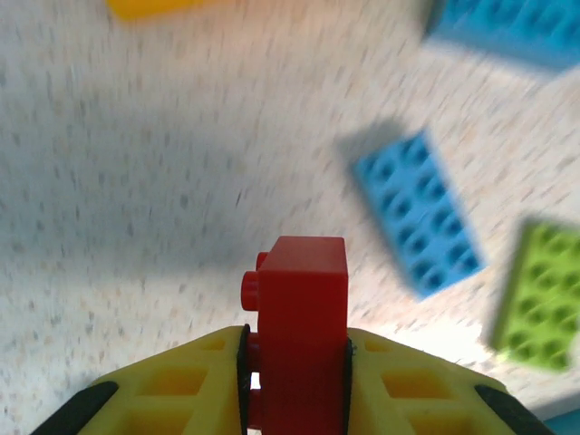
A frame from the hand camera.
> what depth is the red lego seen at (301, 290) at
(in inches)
I'd say 3.1 inches.
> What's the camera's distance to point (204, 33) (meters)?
Somewhere near 0.156 meters.
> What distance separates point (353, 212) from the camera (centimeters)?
About 16.2 centimeters from the camera.
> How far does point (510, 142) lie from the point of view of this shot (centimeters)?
Its depth is about 16.2 centimeters.
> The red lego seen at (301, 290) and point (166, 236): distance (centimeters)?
The distance is about 10.2 centimeters.
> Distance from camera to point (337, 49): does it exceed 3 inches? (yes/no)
Yes.
